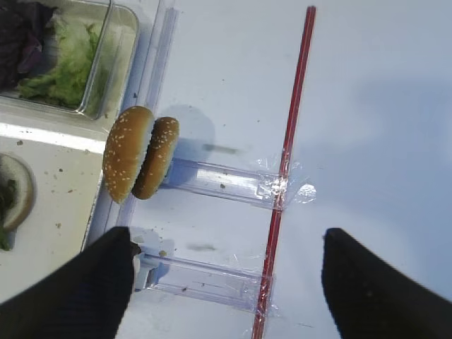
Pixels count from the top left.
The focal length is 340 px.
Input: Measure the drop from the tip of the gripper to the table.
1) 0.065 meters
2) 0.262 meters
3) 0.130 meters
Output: 2
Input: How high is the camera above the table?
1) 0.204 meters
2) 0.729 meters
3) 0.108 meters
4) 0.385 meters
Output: 4
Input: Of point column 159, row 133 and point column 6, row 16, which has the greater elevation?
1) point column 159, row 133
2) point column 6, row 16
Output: 1
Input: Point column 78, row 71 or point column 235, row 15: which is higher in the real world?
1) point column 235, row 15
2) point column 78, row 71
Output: 2
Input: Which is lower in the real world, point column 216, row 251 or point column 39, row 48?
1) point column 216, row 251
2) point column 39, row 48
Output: 1
